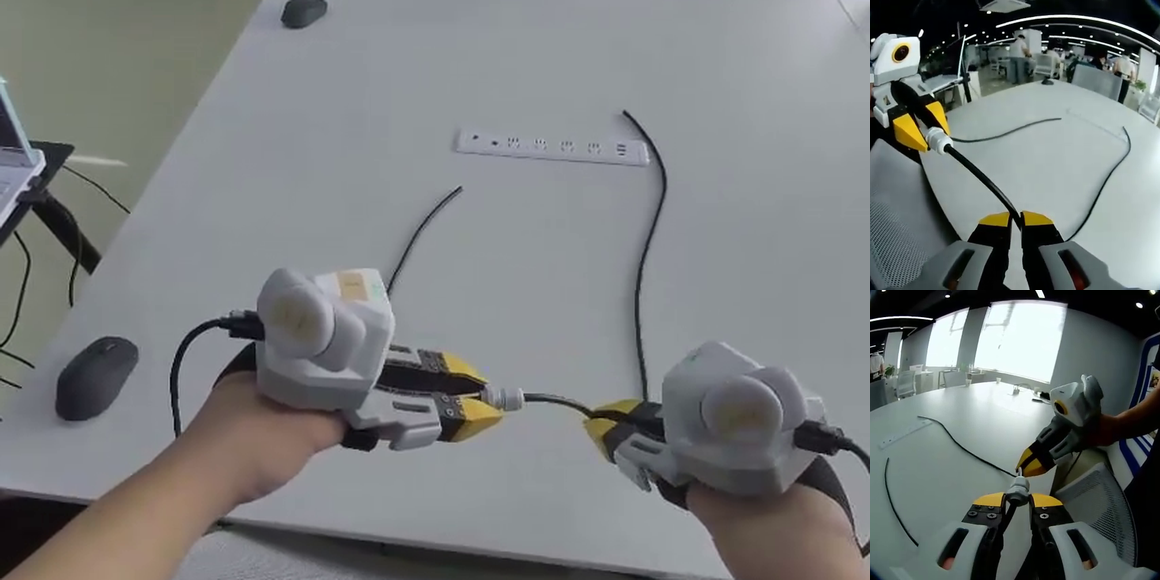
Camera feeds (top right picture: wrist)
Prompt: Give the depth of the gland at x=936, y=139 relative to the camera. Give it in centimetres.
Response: ~10.9 centimetres

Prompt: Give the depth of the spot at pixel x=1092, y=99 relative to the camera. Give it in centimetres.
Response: ~69.7 centimetres

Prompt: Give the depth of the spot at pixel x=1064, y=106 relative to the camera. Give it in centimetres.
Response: ~58.3 centimetres

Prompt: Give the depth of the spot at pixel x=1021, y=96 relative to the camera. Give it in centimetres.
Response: ~68.6 centimetres

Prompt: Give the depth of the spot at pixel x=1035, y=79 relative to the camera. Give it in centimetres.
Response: ~294.8 centimetres

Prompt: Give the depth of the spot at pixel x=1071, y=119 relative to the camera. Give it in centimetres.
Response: ~48.3 centimetres

